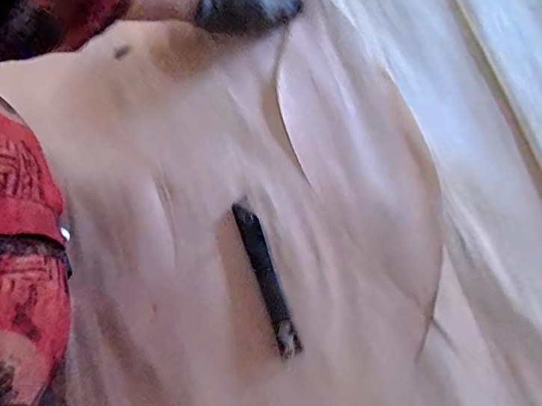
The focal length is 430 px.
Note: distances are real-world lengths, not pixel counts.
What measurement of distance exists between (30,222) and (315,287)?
0.258 metres

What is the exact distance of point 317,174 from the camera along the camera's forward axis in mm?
456

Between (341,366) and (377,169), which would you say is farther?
(377,169)

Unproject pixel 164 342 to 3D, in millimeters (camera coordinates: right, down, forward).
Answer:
(-106, 140, 425)

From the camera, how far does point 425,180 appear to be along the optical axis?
44.9 cm

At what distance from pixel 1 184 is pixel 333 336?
30.5cm

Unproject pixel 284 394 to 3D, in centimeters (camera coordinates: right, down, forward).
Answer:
(1.3, 18.5, 40.5)

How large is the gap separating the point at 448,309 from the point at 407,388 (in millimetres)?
87

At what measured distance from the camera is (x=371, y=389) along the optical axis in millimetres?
401

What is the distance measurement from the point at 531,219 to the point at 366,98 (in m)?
0.217

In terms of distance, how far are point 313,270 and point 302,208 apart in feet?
0.215

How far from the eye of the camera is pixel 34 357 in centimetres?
26.0

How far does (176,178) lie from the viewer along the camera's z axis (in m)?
0.467

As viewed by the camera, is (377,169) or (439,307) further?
(377,169)

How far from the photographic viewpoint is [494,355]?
410 millimetres

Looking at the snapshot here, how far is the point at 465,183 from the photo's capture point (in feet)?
1.475

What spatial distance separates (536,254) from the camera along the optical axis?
43.1 cm

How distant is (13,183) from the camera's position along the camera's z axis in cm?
27.8

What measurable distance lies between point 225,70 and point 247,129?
69 mm

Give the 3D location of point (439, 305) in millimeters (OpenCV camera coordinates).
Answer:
(168, 103, 417)

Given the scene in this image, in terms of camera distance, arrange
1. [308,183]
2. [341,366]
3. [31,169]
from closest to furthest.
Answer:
[31,169] < [341,366] < [308,183]

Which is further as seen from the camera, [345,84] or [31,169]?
[345,84]

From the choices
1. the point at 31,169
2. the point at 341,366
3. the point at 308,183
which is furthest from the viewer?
the point at 308,183
